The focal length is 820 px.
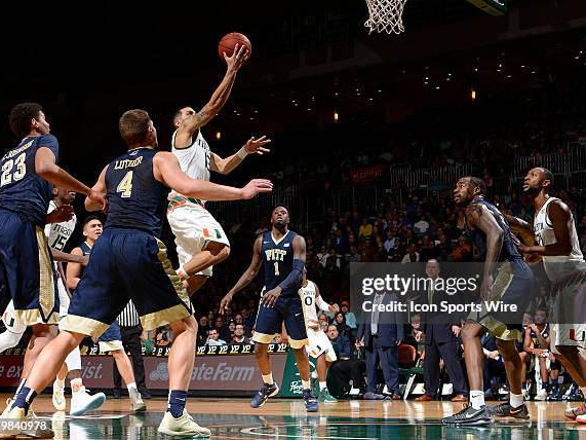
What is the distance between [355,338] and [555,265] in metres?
8.08

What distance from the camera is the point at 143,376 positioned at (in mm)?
13111

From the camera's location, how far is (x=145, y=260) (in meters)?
5.31

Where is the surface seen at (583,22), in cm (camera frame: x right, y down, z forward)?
(758, -516, 2131)

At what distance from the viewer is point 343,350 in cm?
1537

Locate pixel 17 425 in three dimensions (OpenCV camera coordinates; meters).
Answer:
(-1.75, 1.31, 5.21)

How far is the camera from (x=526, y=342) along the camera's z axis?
43.4ft

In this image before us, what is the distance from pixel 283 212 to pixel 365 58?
15.5m

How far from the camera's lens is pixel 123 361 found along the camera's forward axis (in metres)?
9.40

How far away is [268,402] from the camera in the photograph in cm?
1264

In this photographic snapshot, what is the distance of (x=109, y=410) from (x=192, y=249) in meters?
3.28

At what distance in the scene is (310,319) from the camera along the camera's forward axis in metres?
13.6

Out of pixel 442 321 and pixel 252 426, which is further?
pixel 442 321

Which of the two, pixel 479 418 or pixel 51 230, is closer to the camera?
pixel 479 418

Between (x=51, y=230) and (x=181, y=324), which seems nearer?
(x=181, y=324)

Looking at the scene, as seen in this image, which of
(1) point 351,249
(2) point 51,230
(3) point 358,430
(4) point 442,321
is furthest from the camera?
(1) point 351,249

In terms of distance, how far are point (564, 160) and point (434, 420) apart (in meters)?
14.6

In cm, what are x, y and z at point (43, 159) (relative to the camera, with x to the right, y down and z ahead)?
(-187, -45, 613)

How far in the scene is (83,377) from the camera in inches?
671

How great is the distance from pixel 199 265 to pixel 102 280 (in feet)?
6.48

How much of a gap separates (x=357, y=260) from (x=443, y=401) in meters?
7.69

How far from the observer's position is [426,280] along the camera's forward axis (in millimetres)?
15905

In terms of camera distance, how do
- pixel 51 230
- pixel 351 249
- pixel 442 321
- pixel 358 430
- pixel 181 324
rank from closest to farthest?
pixel 181 324
pixel 358 430
pixel 51 230
pixel 442 321
pixel 351 249
